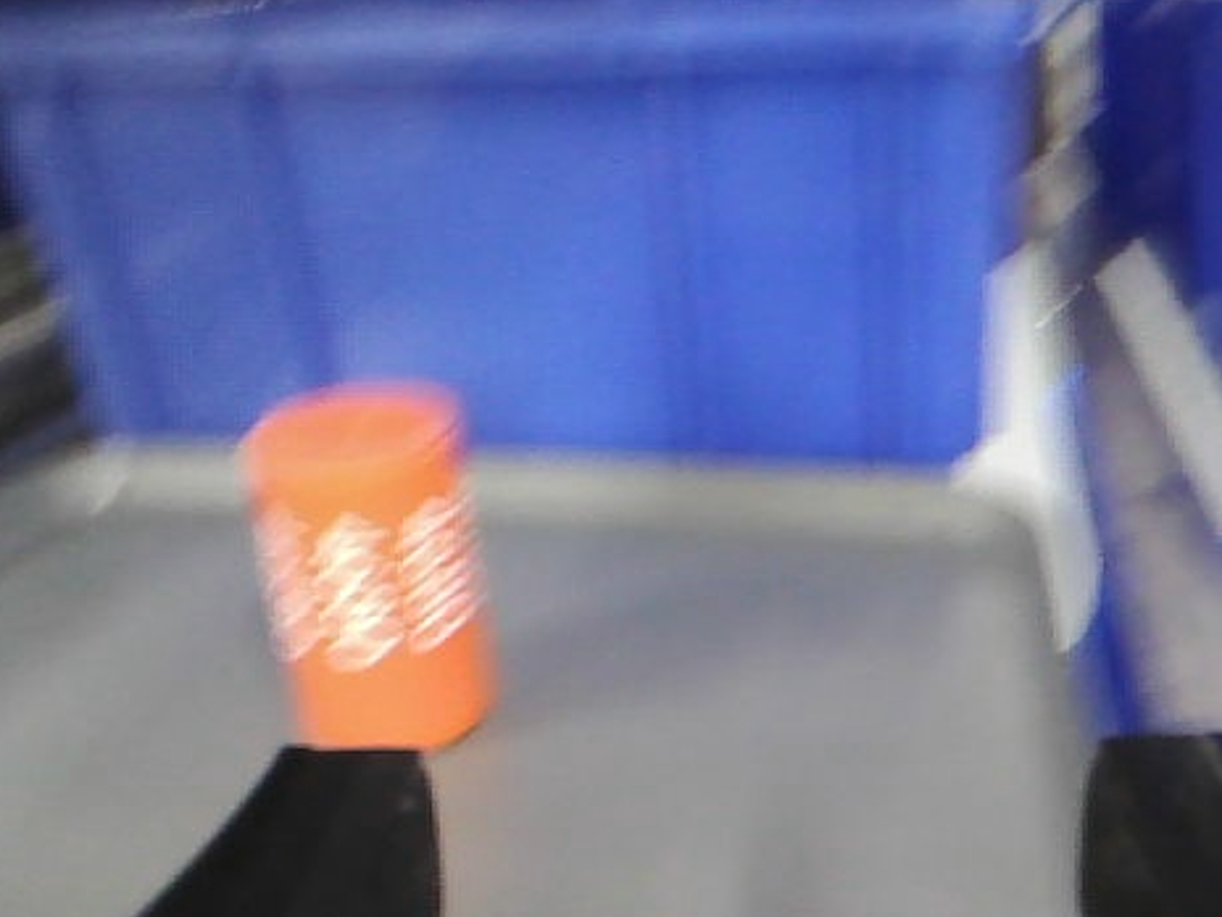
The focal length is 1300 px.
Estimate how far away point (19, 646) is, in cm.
38.2
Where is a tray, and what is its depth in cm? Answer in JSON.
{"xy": [759, 815], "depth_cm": 30.1}
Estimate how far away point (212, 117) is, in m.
0.42
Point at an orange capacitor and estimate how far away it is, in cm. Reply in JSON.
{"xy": [356, 483], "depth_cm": 29.4}
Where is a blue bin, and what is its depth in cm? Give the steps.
Position in the image: (701, 220)
Edge pixels: (27, 204), (1017, 226)
Size in the image = √((1017 - 27)² + (226 - 204)²) = 990 px
True size ≈ 33.7 cm
Depth = focal length × true size / size in the image = 1300 × 33.7 / 990 = 44.3 cm
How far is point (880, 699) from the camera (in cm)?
34.0
